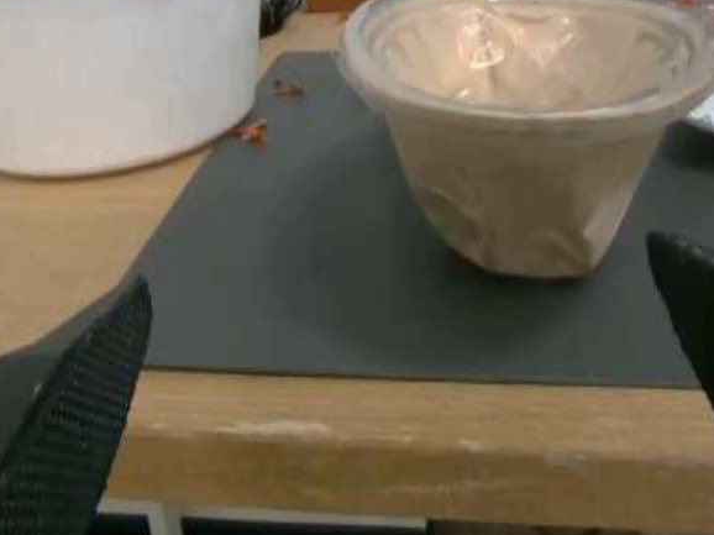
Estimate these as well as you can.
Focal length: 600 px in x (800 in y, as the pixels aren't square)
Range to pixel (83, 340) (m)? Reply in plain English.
Approximately 0.093 m.
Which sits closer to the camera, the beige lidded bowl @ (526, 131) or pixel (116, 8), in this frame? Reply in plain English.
The beige lidded bowl @ (526, 131) is closer to the camera.
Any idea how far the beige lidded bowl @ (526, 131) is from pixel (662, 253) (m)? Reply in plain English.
roughly 0.056 m
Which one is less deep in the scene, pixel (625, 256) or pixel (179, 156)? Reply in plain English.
Pixel (625, 256), I think.
